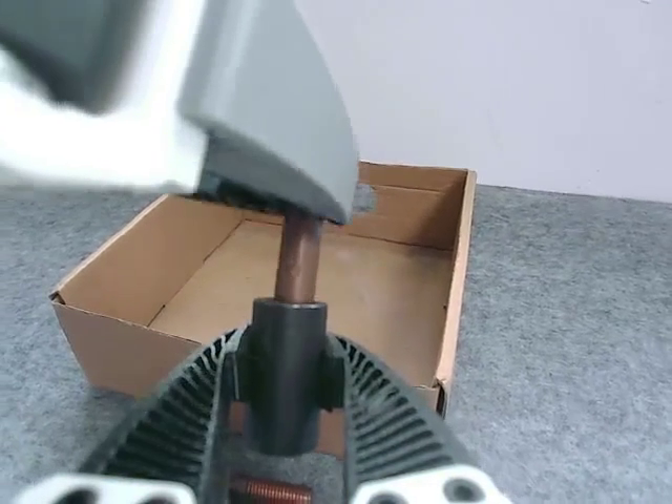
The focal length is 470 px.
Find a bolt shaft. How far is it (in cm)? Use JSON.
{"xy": [299, 257], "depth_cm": 11.7}
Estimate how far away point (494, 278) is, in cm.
33.1
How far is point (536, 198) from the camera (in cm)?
42.7
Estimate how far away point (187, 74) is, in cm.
6.2
